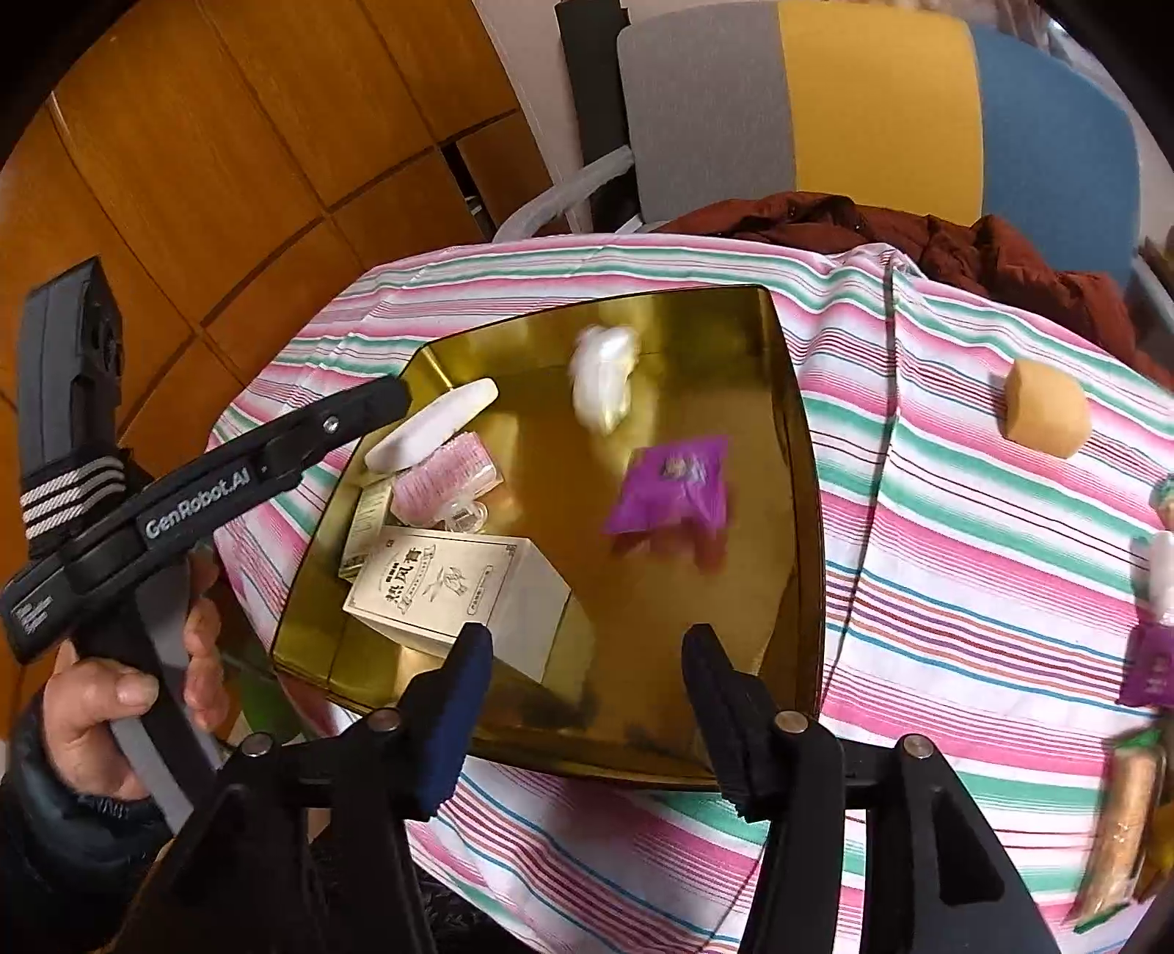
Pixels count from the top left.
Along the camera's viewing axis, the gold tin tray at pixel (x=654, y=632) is 8.3 in out.
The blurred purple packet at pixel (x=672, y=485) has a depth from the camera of 9.0 in.
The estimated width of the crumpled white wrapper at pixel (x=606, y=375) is 1.5 in.
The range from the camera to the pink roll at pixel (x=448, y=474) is 10.5 in.
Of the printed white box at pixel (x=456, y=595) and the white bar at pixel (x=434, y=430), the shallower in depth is the printed white box.
